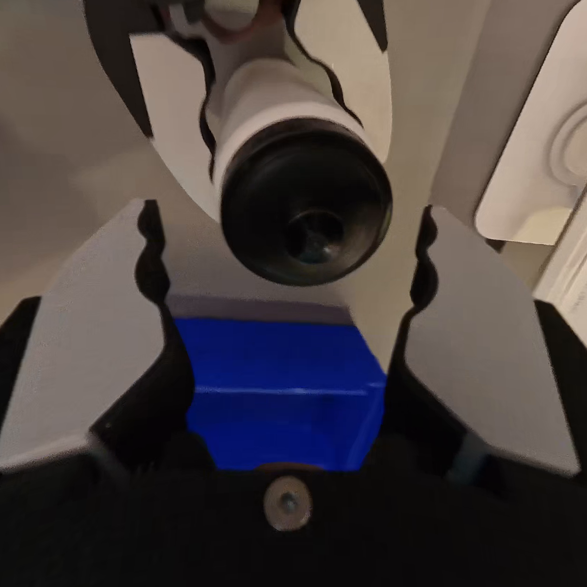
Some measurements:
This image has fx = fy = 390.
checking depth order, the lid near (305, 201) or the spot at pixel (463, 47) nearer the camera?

From the camera's viewpoint, the closer of the lid near (305, 201) and the spot at pixel (463, 47) is the lid near (305, 201).

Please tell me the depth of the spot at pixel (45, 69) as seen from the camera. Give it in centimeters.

Along the camera's viewing axis, the spot at pixel (45, 69) is 26.5 cm out.

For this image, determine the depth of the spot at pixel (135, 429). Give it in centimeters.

From the viewpoint of this photo, the spot at pixel (135, 429) is 6.9 cm away.

